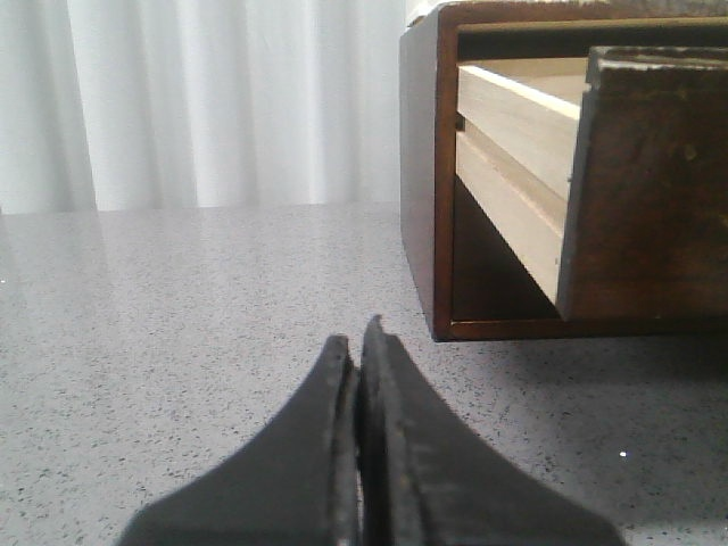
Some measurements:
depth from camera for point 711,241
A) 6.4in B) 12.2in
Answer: A)
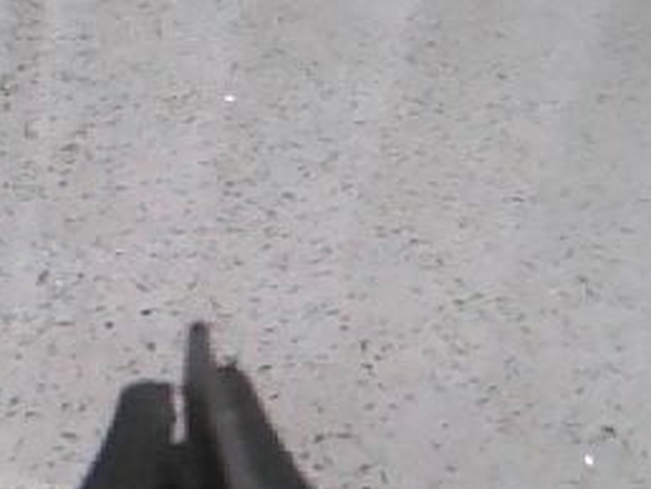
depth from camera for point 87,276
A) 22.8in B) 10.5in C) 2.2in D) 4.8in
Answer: B)
